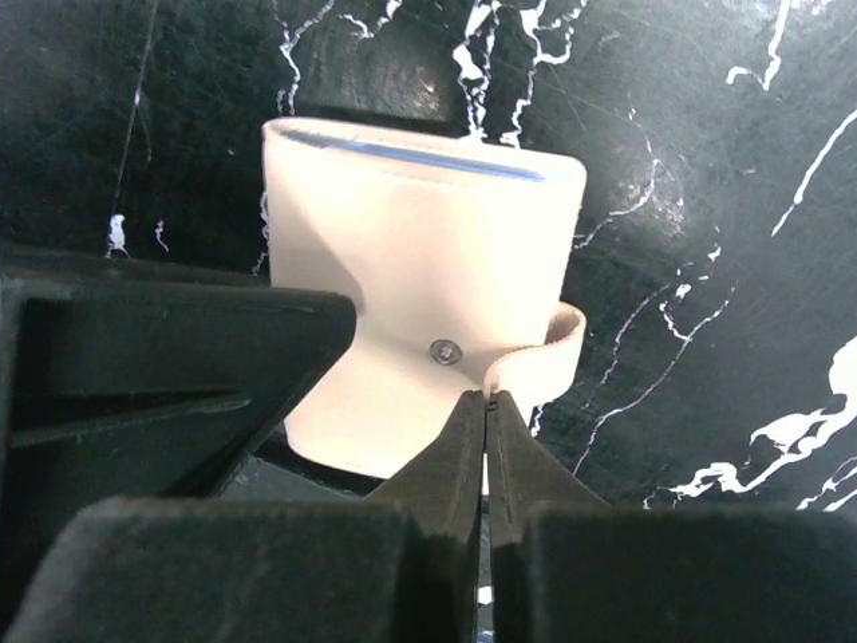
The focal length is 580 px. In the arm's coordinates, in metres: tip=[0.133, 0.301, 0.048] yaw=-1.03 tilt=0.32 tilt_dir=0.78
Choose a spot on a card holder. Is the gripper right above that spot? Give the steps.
Card holder: pixel (423, 221)
Spot straight below the gripper: (489, 376)
Offset right in the picture ≈ -0.016 m
Offset up in the picture ≈ 0.043 m
Picture right, in the arm's axes = (cos(yaw), sin(yaw)) = (cos(-1.03), sin(-1.03)) = (0.515, -0.857)
Picture up, in the arm's axes = (-sin(yaw), cos(yaw)) = (0.857, 0.515)
Move = offset right × picture right + offset up × picture up = -0.016 × (0.515, -0.857) + 0.043 × (0.857, 0.515) = (0.029, 0.036) m
Target = tip + move = (0.133, 0.301) + (0.029, 0.036) = (0.162, 0.337) m
Distance to move = √(0.029² + 0.036²) = 0.046 m
Lined up (within 0.02 m)? 0.046 ≥ 0.02, so no
